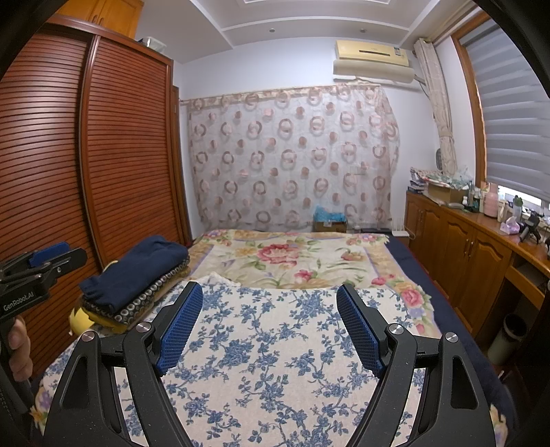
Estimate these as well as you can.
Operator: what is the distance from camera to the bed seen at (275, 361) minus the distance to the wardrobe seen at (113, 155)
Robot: About -51 cm.
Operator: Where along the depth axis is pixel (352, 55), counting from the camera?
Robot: About 143 cm.
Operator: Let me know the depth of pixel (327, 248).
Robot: About 133 cm.
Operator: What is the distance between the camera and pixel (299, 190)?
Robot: About 215 cm.
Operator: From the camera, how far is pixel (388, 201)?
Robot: About 196 cm.
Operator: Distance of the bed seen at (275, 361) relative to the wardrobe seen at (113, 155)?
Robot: About 109 cm.
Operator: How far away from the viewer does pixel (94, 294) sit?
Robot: About 32 cm.
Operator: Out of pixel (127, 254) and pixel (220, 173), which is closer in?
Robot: Pixel (127, 254).
